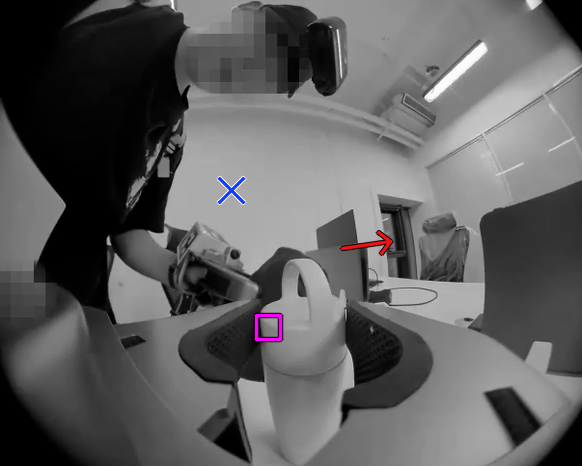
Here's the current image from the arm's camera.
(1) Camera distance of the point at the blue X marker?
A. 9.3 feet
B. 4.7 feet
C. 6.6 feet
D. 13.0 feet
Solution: B. 4.7 feet
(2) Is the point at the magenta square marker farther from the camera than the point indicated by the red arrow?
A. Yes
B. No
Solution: B. No
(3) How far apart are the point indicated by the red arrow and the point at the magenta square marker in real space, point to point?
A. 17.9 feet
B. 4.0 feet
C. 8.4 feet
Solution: C. 8.4 feet
